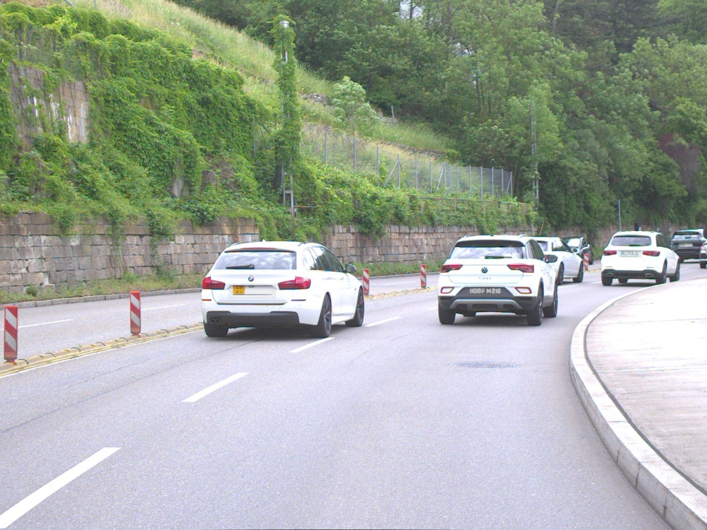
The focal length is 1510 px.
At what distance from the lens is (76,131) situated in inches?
1590

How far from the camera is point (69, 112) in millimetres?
40234

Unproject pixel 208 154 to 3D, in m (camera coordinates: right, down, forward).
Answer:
(-4.34, -3.28, 45.26)

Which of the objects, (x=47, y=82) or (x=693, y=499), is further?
(x=47, y=82)

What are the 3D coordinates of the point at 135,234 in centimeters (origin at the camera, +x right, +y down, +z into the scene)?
(-576, -80, 3989)

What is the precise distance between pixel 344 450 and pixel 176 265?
3138 centimetres

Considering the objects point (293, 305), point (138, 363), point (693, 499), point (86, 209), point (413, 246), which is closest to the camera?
point (693, 499)

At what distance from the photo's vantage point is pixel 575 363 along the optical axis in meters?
18.4

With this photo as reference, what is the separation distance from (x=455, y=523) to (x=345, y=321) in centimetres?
1528

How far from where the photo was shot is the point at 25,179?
3738cm

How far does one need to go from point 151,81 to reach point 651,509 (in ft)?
123

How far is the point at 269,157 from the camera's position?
54185 millimetres

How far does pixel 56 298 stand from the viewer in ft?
112

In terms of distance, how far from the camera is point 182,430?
11879mm

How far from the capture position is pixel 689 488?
8354mm

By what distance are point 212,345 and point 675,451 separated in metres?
12.0

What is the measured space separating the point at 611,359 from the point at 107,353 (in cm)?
650

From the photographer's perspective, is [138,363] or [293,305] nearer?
[138,363]

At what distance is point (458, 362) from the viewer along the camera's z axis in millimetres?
18611

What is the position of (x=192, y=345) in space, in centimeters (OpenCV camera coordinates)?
(-226, 112, 2118)

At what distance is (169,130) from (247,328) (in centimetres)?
2317

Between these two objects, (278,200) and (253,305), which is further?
(278,200)

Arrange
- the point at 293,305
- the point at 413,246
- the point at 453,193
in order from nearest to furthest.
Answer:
1. the point at 293,305
2. the point at 413,246
3. the point at 453,193
